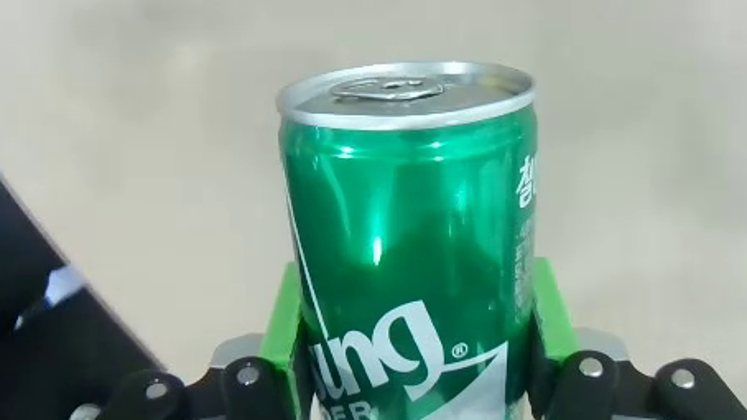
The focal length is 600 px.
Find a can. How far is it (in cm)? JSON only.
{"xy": [410, 157], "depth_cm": 9.9}
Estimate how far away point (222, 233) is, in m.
0.301
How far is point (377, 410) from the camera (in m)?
0.114
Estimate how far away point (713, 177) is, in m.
0.264
